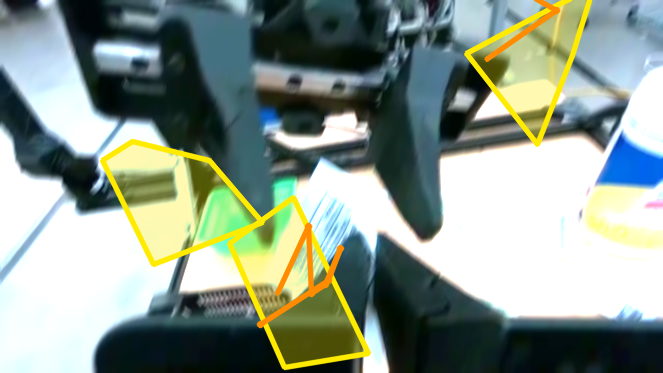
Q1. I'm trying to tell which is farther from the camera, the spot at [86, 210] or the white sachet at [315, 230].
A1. spot at [86, 210]

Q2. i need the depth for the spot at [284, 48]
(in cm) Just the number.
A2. 14.7

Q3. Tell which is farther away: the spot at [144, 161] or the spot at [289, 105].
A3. spot at [144, 161]

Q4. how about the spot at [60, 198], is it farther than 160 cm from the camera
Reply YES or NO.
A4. YES.

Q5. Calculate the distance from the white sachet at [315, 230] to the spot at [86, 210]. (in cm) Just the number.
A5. 74.1

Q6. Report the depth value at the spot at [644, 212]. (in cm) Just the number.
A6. 38.1

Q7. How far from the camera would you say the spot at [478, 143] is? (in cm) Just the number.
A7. 61.8

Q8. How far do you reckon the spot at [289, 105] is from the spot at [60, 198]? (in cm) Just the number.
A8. 253.0

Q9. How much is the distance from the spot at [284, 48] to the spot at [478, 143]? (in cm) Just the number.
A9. 55.3

